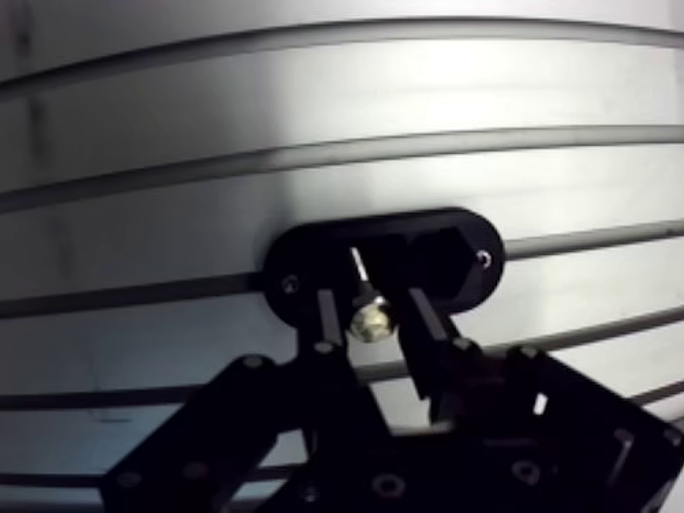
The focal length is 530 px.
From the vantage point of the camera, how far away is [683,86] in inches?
8.86

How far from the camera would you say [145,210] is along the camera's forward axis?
0.677ft

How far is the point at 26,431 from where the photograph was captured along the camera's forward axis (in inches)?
8.75

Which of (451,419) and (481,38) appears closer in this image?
(451,419)

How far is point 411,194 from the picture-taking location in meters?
0.220

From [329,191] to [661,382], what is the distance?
0.228 meters

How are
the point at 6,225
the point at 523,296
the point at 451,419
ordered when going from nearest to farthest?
the point at 451,419 → the point at 6,225 → the point at 523,296

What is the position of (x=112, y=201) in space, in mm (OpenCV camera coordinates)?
(-95, -24, 203)

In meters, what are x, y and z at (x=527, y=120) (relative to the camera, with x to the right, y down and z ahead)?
(0.084, -0.060, 0.218)

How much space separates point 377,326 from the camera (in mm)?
181

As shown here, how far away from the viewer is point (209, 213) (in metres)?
0.211

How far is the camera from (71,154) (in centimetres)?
19.6

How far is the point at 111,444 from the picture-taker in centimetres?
22.9

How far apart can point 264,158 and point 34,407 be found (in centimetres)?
16.9

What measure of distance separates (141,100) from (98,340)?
0.109m

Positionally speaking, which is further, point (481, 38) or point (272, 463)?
point (272, 463)

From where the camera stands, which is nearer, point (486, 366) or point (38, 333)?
point (486, 366)

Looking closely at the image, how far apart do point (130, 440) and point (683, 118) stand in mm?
328

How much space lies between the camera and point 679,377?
266 millimetres

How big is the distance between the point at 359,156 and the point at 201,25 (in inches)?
3.37

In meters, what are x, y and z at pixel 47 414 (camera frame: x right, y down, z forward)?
(-0.144, 0.079, 0.221)

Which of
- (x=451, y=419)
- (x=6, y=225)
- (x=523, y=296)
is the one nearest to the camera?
(x=451, y=419)
